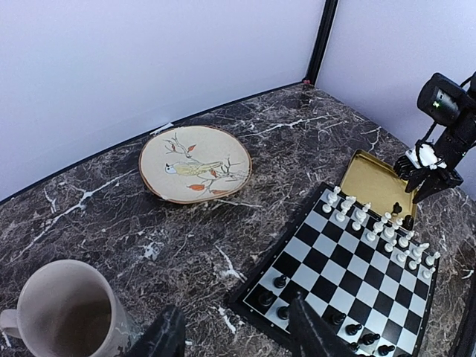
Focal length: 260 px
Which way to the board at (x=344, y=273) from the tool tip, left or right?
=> right
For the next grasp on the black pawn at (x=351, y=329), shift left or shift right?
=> right
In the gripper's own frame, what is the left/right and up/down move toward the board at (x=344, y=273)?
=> right 15.9 centimetres / down 16.8 centimetres
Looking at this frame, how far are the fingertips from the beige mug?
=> 22.4 centimetres
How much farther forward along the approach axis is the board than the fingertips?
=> 18.2 centimetres
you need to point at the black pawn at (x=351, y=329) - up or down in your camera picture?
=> down
